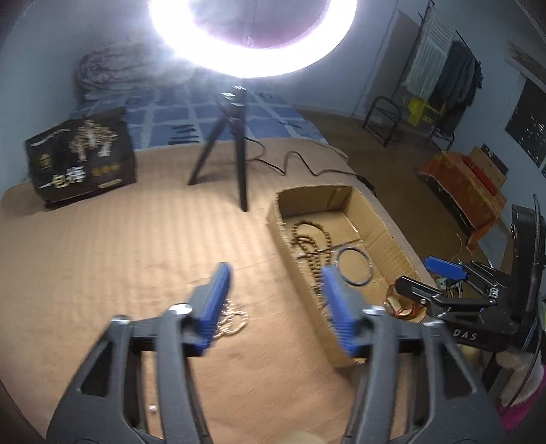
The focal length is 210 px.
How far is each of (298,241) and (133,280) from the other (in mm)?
252

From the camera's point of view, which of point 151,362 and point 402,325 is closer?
point 402,325

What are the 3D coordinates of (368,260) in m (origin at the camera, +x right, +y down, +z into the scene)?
(0.163, 0.067, 0.336)

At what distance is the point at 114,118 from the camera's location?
253 mm

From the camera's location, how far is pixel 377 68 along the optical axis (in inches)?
57.28

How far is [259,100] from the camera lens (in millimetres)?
778

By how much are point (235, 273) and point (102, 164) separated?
0.30m

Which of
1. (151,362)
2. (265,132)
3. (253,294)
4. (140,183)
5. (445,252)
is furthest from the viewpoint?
(445,252)

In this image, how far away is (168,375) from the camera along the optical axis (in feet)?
0.14

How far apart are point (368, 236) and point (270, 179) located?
8.71 inches

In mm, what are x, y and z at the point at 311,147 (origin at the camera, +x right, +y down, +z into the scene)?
(106, -206, 560)

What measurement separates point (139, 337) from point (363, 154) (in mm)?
1549

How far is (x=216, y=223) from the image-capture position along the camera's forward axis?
33.5 cm

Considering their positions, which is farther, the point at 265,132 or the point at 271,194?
the point at 265,132

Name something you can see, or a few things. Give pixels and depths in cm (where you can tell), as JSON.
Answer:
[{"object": "white pearl bracelet", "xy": [231, 320]}, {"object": "open cardboard box", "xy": [367, 229], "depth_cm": 35.1}, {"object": "thin blue-silver bangle", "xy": [355, 266]}]

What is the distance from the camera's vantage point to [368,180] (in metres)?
1.15

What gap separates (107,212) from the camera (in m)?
0.29

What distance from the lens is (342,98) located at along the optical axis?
168.0 centimetres
